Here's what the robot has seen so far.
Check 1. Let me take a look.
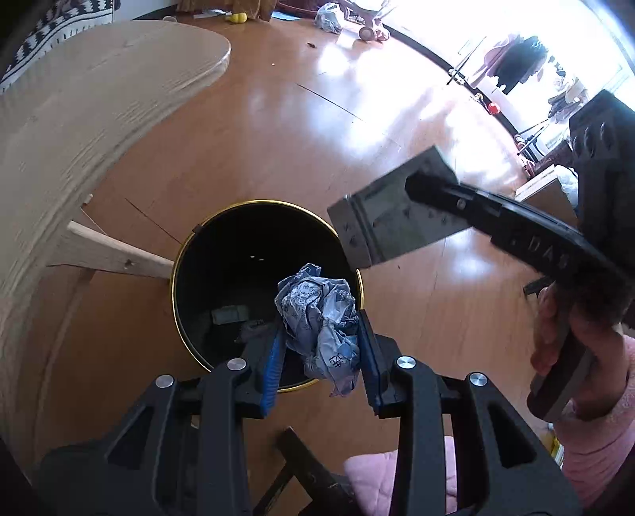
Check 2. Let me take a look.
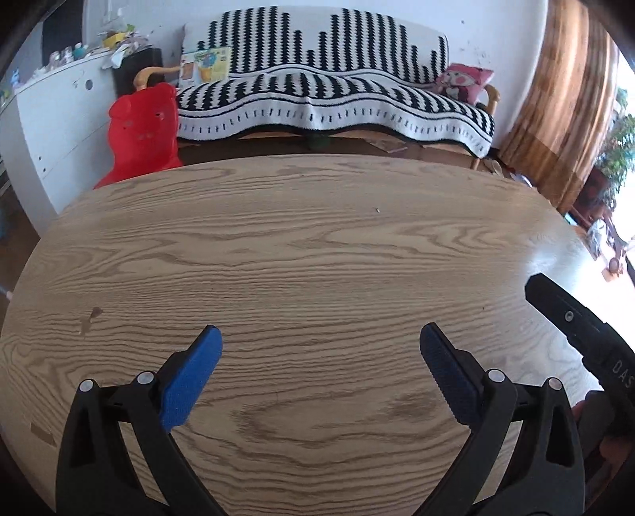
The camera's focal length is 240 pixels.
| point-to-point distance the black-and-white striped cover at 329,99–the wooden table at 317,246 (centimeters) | 76.0 |
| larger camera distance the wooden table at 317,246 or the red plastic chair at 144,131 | red plastic chair |
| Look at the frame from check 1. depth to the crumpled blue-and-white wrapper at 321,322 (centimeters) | 10.5 |
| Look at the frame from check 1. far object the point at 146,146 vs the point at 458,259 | point at 458,259 |
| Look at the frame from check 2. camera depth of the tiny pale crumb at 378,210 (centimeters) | 29.6 |
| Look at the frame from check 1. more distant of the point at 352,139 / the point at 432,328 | point at 352,139 |
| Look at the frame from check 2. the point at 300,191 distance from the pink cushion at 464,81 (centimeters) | 120.1 |
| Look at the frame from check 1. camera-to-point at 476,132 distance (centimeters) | 146.0 |
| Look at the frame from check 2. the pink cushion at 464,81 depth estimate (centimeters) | 81.0 |
